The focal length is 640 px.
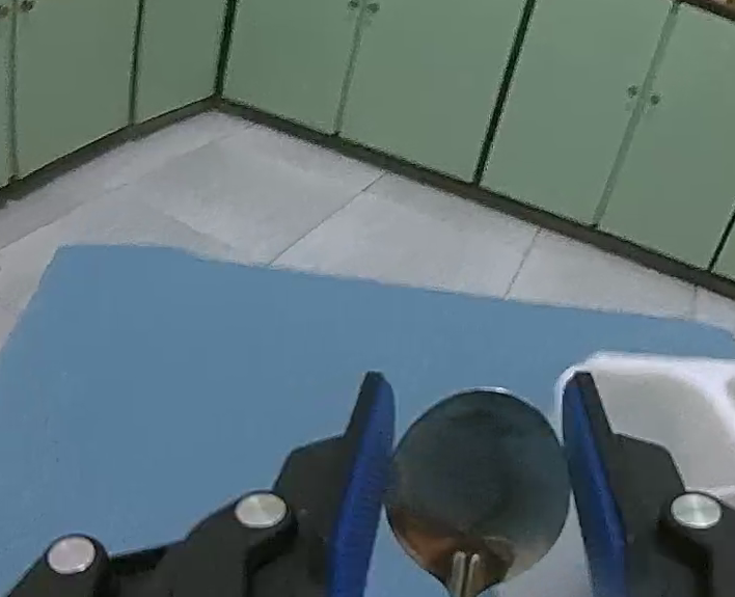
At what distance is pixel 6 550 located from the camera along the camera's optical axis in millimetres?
244

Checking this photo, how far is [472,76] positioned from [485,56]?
68 millimetres

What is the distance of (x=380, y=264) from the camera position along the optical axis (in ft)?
4.86

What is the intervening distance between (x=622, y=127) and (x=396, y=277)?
2.415 ft

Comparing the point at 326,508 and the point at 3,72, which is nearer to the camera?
the point at 326,508

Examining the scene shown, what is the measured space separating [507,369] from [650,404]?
0.18m

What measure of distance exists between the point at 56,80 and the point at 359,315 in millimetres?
1290

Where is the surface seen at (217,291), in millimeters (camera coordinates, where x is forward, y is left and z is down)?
(434, 104, -4)

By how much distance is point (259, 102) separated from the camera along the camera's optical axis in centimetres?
200.5

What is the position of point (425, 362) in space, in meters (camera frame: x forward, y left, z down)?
(0.413, -0.037, 0.042)

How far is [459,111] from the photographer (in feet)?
5.70

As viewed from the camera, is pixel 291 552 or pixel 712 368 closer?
pixel 291 552

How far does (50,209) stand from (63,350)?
120.8cm

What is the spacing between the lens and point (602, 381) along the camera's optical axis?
241 mm

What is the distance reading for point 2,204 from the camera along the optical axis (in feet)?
4.46

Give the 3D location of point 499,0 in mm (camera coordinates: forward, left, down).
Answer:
(1534, -332, -787)

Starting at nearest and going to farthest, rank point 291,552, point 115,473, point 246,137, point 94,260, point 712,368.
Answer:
point 291,552 < point 712,368 < point 115,473 < point 94,260 < point 246,137

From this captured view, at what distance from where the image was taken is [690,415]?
0.768ft

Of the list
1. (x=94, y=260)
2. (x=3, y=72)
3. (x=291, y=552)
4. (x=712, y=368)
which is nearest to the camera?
(x=291, y=552)

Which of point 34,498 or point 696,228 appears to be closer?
point 34,498

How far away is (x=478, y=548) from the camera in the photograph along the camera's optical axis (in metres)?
0.10

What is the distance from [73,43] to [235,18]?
68.6cm

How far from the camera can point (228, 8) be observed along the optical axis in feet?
6.15
